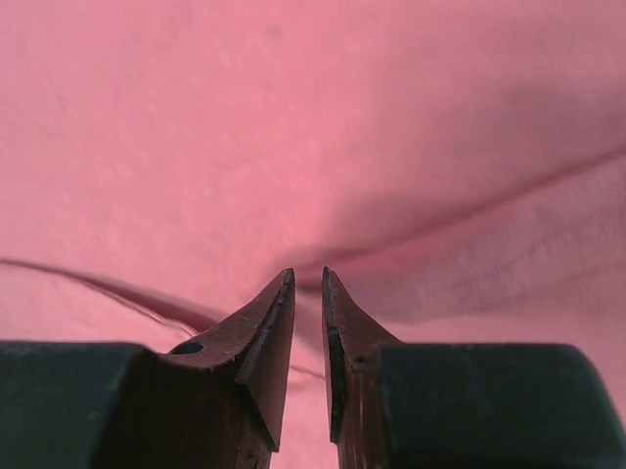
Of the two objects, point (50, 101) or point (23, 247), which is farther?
point (23, 247)

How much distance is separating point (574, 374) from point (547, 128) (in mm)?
143

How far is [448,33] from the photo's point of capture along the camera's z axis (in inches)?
5.62

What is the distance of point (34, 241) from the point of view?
0.201 metres

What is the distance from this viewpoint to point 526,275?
0.168 m

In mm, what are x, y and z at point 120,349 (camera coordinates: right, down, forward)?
(-18, 10, 34)

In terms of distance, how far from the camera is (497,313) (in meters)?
0.175

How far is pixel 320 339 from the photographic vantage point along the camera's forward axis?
0.193 metres

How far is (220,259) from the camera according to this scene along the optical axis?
18.7 cm

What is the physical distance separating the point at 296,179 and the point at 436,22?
8.1cm

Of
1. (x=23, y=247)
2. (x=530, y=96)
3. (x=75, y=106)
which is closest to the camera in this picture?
(x=530, y=96)

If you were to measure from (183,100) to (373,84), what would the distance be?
0.266 ft

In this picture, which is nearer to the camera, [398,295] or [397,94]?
[397,94]

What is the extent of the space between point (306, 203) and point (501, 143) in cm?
8.4

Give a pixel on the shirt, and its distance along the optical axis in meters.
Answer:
[293,117], 0.161 meters

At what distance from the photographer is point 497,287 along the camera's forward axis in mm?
171

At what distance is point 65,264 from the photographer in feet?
0.664

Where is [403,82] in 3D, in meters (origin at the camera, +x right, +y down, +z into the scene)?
(0.032, -0.059, 0.150)
